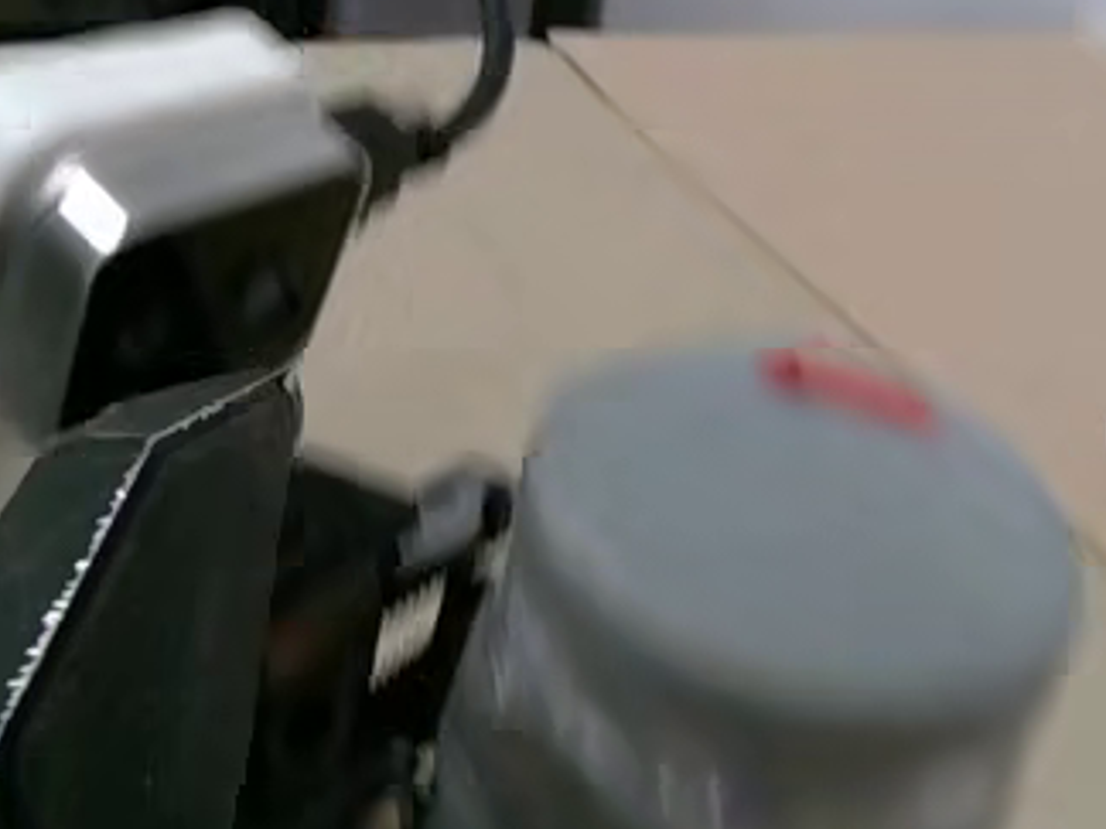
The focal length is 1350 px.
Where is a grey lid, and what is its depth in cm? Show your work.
Position in the image: (793, 550)
Opposite edges: (520, 513), (1071, 555)
Apparent size = √((1071 − 520)² + (555 − 513)²) = 553 px
Real size ≈ 4.7 cm
Depth = focal length × real size / apparent size = 1350 × 4.7 / 553 = 11.5 cm
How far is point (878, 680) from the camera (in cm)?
9.8
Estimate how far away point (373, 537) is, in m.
0.180
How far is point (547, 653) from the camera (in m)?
0.109
